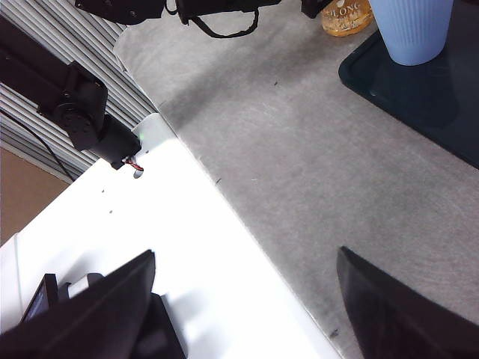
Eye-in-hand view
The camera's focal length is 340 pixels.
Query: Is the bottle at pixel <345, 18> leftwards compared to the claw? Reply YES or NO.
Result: NO
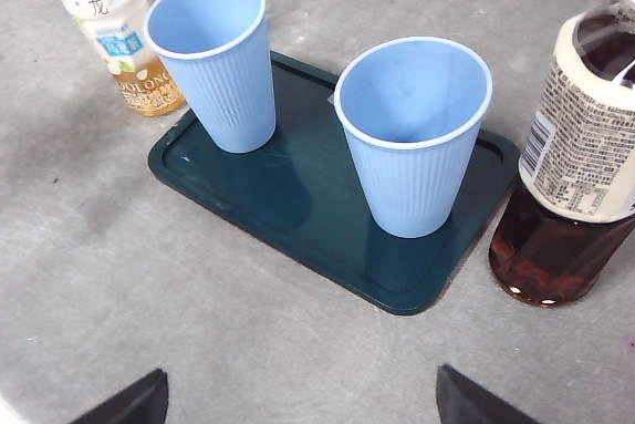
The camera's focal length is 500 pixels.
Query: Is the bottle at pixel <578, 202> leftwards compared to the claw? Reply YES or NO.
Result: NO
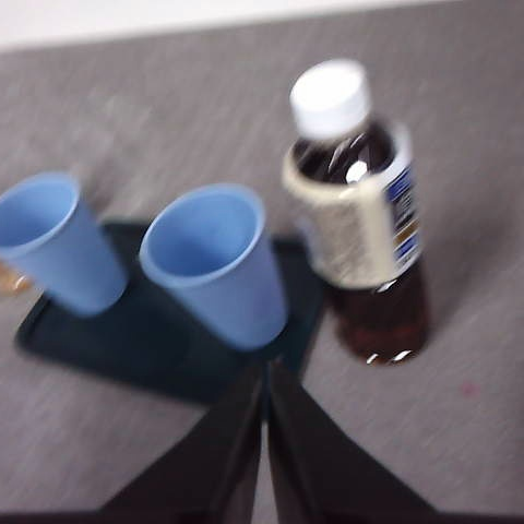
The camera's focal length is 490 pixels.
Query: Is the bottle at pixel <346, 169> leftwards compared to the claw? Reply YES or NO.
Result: NO
